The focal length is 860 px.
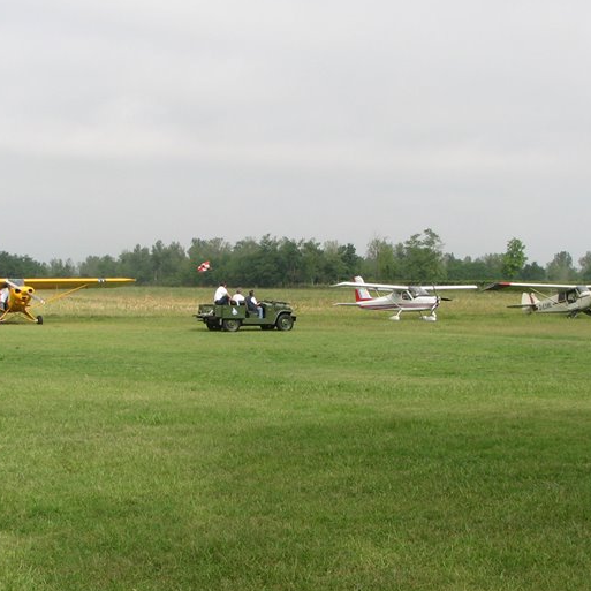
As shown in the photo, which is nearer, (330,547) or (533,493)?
(330,547)

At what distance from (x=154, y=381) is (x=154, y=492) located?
7447mm

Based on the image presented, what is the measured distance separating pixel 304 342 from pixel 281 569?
1920cm

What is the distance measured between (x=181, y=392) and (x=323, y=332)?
18.0 metres

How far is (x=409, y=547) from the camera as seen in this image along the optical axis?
4741 millimetres

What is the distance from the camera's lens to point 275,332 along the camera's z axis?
2994 cm

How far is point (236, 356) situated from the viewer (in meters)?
18.9

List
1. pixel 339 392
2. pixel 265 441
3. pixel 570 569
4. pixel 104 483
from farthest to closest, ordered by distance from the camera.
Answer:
pixel 339 392, pixel 265 441, pixel 104 483, pixel 570 569

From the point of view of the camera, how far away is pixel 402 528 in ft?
16.7

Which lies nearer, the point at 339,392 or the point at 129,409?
the point at 129,409

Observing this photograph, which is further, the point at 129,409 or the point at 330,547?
the point at 129,409

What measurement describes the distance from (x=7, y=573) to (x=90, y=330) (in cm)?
2669

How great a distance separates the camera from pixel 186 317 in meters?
41.8

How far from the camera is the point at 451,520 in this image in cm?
529

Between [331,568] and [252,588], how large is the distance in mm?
475

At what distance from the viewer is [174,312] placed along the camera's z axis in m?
46.5

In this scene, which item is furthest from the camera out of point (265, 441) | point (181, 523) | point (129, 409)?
point (129, 409)

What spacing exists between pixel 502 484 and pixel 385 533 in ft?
5.21

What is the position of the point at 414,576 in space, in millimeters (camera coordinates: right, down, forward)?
(593, 1405, 4280)

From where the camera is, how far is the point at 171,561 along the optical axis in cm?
453

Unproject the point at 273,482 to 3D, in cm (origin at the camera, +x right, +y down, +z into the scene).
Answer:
(-16, 139, 637)

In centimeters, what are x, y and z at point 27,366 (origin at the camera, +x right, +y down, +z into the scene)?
(-491, 131, 1572)

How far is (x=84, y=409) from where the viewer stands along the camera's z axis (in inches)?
402
